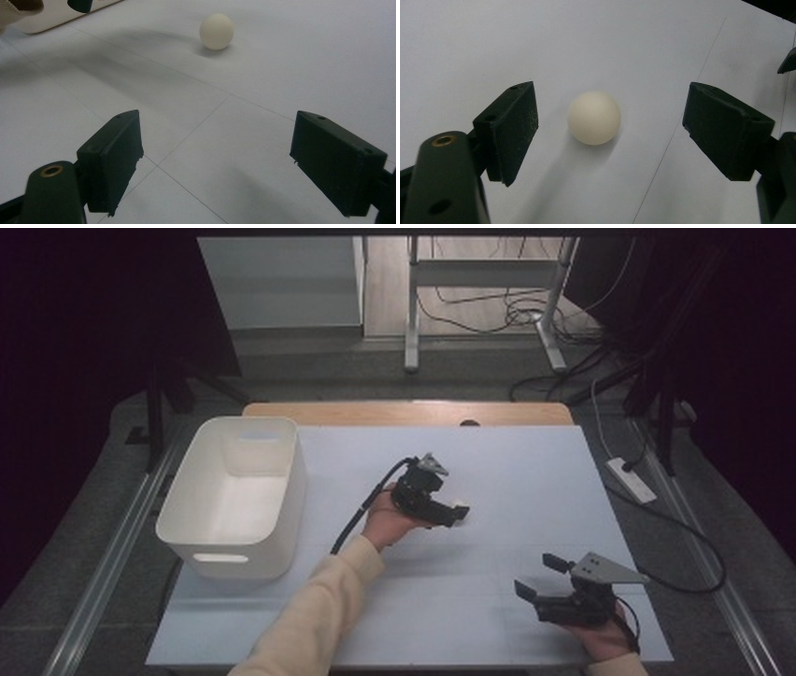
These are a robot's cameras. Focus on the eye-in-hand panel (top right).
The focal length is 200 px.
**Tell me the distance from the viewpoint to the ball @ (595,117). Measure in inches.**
Roughly 5.3 inches

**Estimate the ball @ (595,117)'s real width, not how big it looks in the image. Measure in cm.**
Roughly 3.8 centimetres

